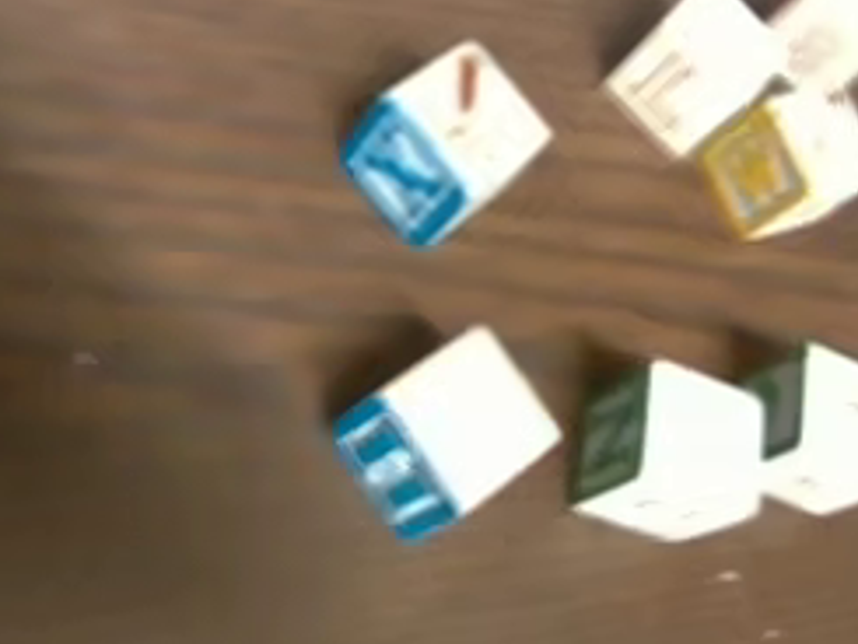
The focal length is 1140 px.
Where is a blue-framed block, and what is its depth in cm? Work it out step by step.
Position in the image: (379, 456)
Edges: (350, 410), (434, 531)
Size in pixels = √((434 − 350)² + (531 − 410)²) = 147 px
Actual size ≈ 3.1 cm
Distance = focal length × actual size ÷ size in pixels = 1140 × 3.1 ÷ 147 = 24.0 cm
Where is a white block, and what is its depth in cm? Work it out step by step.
Position in the image: (709, 57)
Edges: (640, 125), (752, 14)
Size in pixels = √((752 − 640)² + (125 − 14)²) = 158 px
Actual size ≈ 4.1 cm
Distance = focal length × actual size ÷ size in pixels = 1140 × 4.1 ÷ 158 = 29.6 cm
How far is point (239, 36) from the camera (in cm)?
27.8
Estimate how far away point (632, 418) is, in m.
0.258
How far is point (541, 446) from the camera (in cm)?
23.7
